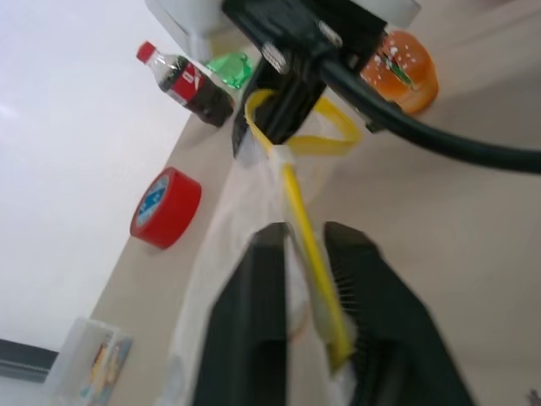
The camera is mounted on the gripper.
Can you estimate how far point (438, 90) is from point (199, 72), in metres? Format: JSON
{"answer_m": 0.362}
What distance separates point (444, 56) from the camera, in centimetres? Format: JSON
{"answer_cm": 24.0}
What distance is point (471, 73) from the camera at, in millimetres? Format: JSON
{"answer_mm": 215}
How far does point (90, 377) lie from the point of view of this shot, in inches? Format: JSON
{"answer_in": 16.0}
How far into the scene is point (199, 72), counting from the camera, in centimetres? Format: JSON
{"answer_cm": 49.6}
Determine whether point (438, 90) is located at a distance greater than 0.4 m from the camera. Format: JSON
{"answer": false}
